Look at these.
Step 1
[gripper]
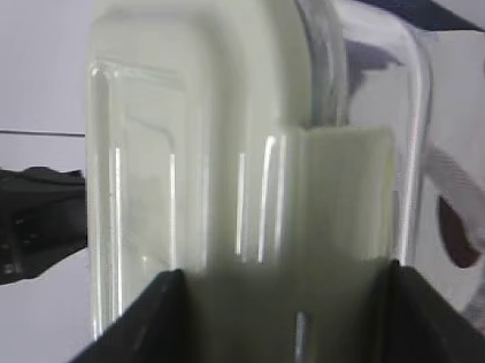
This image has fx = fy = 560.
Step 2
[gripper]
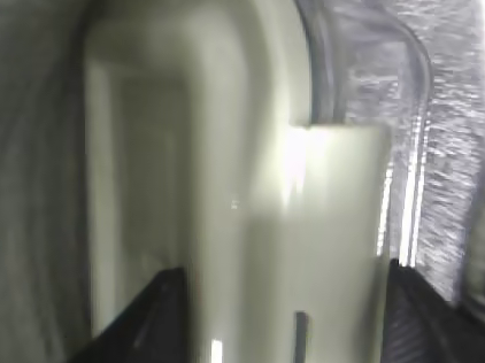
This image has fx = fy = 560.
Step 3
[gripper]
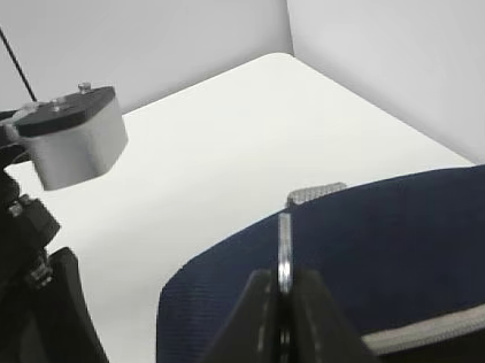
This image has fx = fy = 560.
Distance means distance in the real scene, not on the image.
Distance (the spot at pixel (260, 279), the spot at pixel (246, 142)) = 22.7 inches
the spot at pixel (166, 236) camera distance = 22.6 inches
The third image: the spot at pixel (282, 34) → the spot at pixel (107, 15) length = 10.6 inches
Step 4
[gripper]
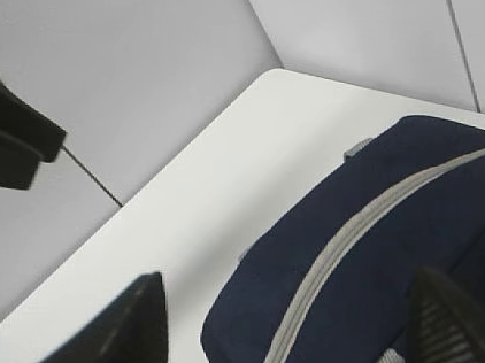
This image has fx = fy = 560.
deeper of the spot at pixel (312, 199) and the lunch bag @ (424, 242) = the spot at pixel (312, 199)
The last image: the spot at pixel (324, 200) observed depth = 13.5 inches
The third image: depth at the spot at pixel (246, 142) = 26.8 inches
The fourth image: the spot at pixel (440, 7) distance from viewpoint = 22.4 inches
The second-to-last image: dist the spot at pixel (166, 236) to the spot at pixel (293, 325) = 19.1 inches
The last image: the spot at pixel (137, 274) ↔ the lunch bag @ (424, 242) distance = 21.7 inches
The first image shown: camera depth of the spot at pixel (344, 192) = 3.6 inches
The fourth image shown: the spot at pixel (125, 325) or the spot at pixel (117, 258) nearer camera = the spot at pixel (125, 325)
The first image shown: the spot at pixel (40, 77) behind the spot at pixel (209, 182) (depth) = 26.5 inches
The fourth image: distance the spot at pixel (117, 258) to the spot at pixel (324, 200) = 21.2 inches
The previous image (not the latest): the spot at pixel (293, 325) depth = 3.8 inches
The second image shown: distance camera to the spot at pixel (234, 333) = 4.1 inches
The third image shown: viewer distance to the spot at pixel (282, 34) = 34.2 inches
